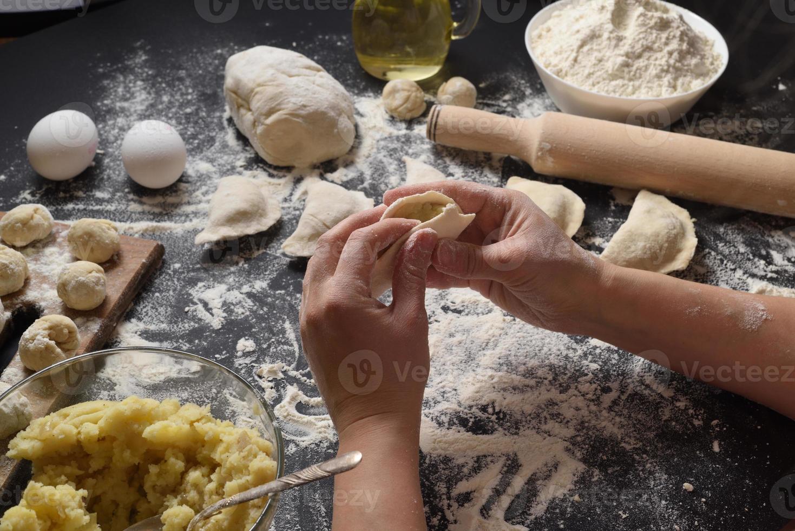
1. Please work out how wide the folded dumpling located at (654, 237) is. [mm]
72 mm
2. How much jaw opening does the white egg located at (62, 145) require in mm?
52 mm
